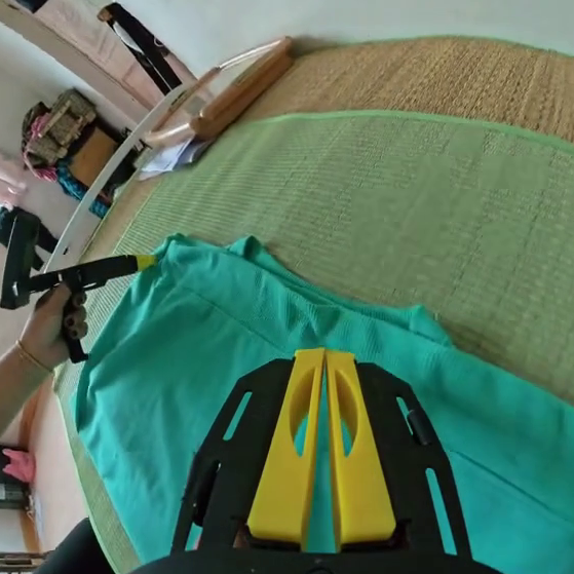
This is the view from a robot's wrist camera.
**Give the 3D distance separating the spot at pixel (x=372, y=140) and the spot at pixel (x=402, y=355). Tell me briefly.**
Just about 30.3 cm.

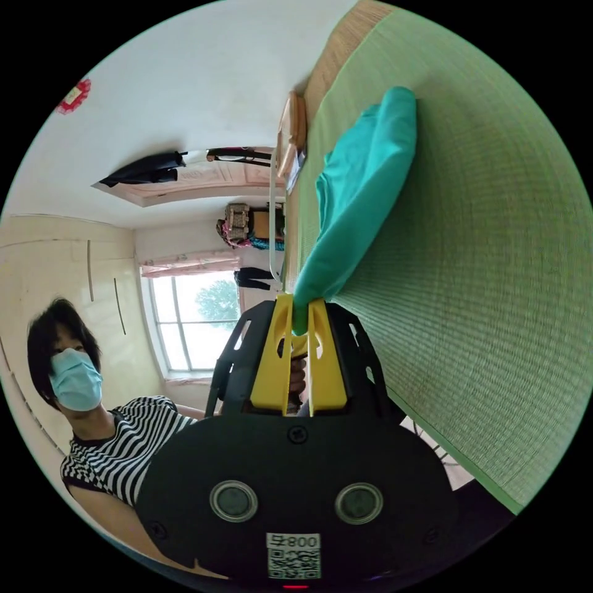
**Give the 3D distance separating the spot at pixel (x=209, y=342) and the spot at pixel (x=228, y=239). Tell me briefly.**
Just about 269.5 cm.

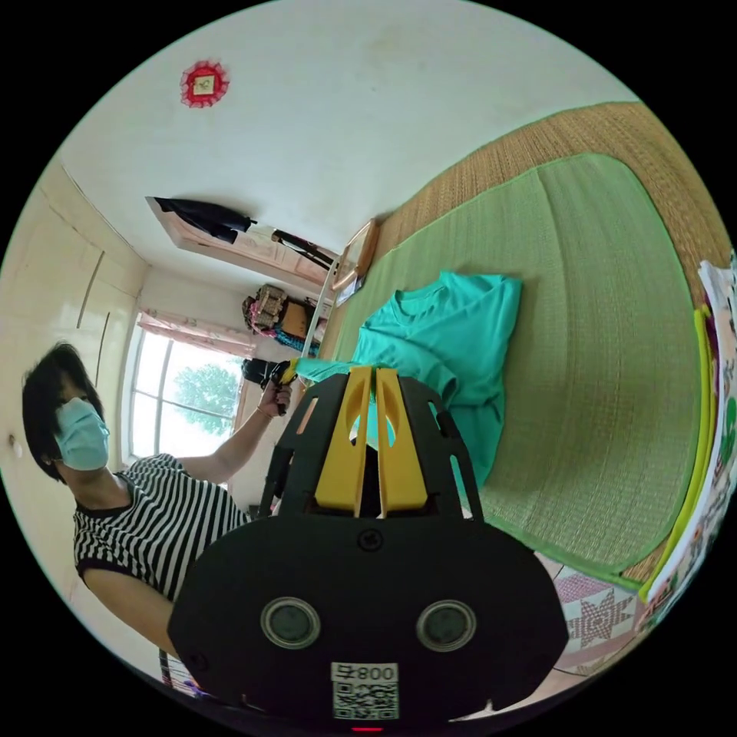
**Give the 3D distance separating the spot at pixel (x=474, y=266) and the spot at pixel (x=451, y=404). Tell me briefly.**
Just about 35.2 cm.

